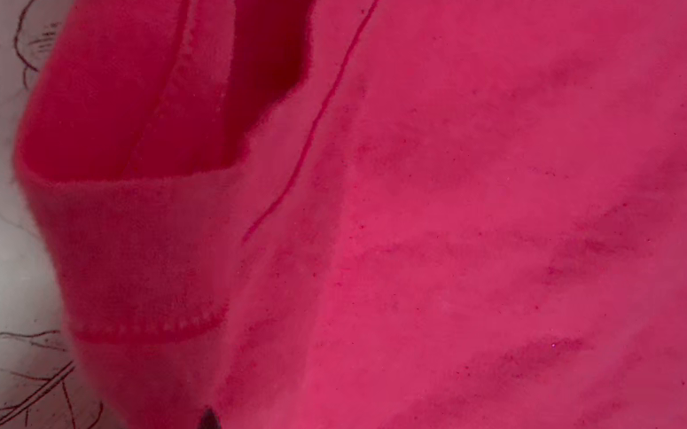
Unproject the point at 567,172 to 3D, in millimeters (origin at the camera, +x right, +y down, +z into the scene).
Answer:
(52, -12, 168)

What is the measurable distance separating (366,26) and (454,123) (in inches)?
1.27

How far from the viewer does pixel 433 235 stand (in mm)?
159

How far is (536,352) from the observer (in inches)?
7.59

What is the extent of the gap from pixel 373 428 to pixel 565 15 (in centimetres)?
11.0

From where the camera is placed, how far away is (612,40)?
0.15 metres

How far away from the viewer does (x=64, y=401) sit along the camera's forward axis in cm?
14.9

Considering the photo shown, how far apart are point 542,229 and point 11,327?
0.13m

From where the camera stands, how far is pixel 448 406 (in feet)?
0.62

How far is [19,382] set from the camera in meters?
0.14

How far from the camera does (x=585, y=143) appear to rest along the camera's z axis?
16.6 centimetres

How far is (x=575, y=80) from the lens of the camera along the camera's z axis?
6.14 inches

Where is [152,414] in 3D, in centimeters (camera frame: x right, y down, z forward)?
(-2.8, 2.7, 8.8)

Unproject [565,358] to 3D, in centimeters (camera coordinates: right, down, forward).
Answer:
(5.7, 3.5, 19.9)

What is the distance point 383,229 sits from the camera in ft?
0.50

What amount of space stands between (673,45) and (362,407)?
0.371 feet

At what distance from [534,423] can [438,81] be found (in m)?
0.11
